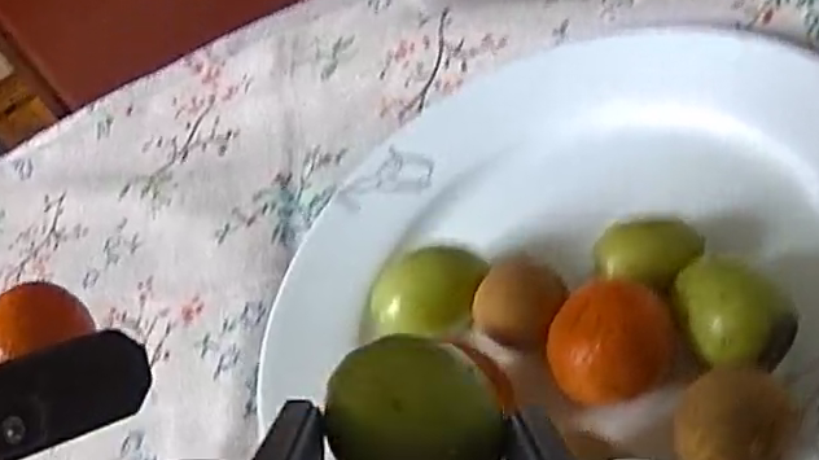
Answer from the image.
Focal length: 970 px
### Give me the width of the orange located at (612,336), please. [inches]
1.3

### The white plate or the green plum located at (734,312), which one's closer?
green plum

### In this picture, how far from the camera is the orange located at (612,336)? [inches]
9.1

